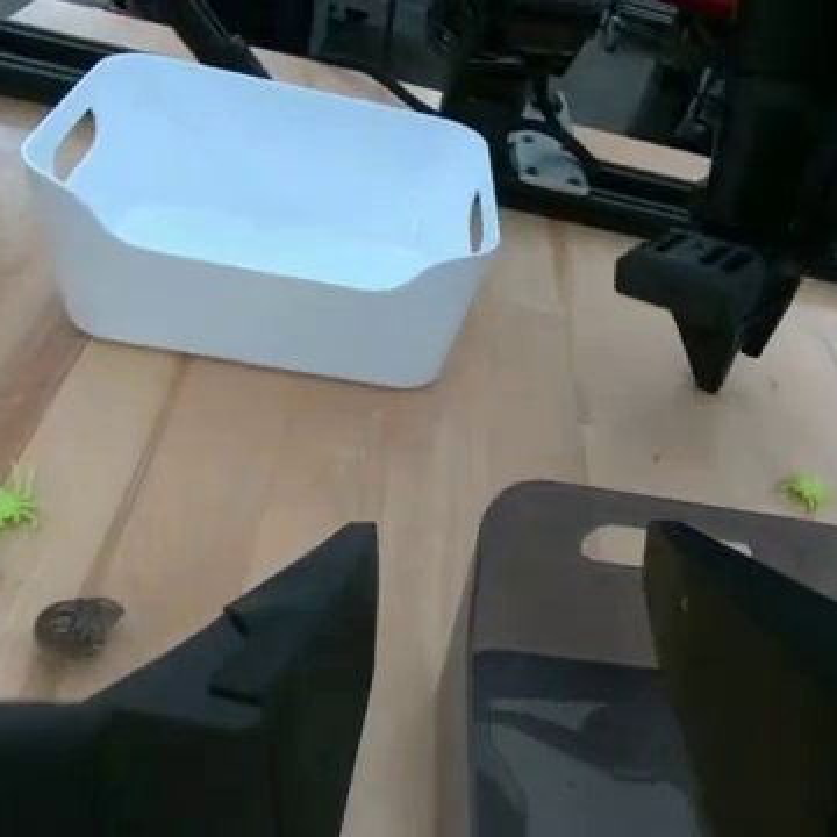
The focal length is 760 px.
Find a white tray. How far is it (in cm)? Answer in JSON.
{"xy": [266, 210], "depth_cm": 42.4}
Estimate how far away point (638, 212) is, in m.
0.53
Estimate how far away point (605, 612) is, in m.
0.26
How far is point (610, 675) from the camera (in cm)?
27.6
